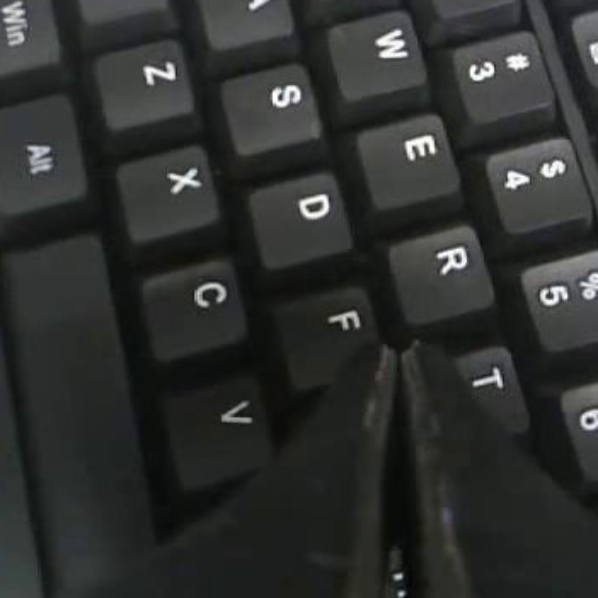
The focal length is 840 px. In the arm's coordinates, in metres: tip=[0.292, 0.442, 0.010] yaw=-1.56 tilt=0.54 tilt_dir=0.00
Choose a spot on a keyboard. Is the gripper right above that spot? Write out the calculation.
Keyboard: pixel (288, 96)
Where the gripper would land: (397, 449)
Error right in the picture ≈ -0.018 m
Error up in the picture ≈ 0.054 m
Picture right, in the arm's axes = (cos(yaw), sin(yaw)) = (cos(-1.56), sin(-1.56)) = (0.011, -1.000)
Picture up, in the arm's axes = (-sin(yaw), cos(yaw)) = (1.000, 0.011)
Move = error right · picture right + error up · picture up = -0.018 · (0.011, -1.000) + 0.054 · (1.000, 0.011) = (0.054, 0.019) m
Goal = tip + move = (0.292, 0.442) + (0.054, 0.019) = (0.346, 0.461) m
Distance to move = √(0.054² + 0.019²) = 0.057 m
Lined up (within 0.02 m)? 0.057 ≥ 0.02, so no
